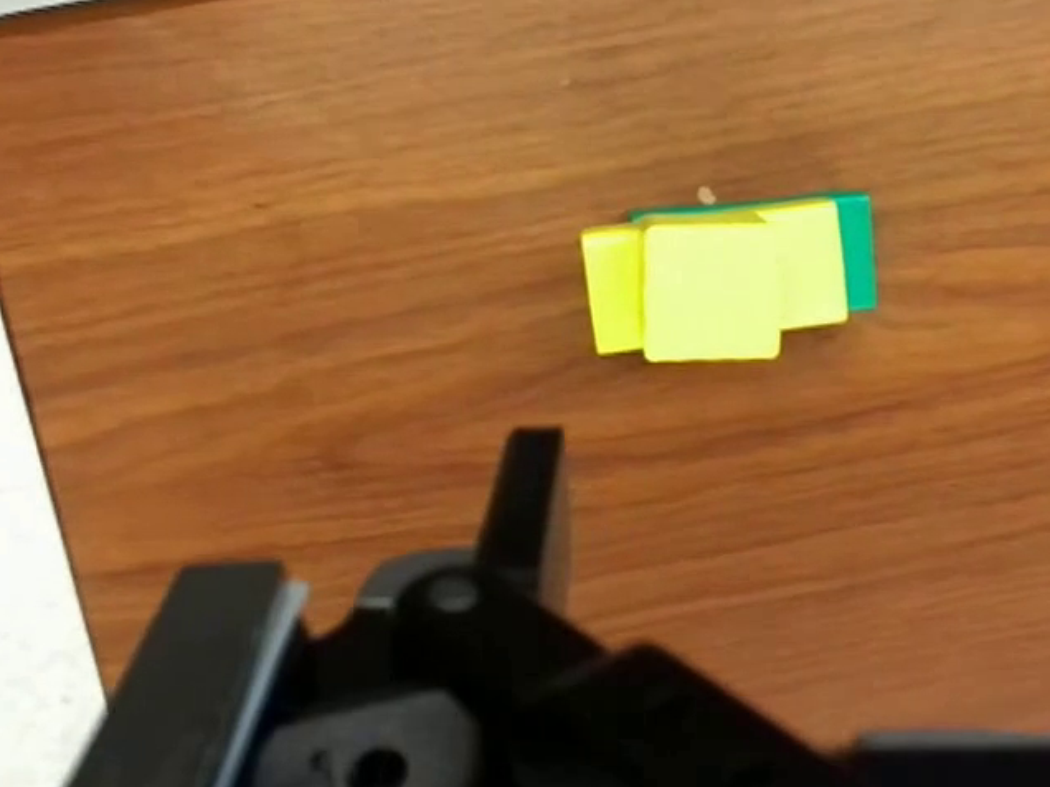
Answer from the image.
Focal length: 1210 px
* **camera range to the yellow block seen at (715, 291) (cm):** 28.5
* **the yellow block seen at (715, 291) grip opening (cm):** 3.3
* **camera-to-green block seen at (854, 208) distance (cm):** 30.5
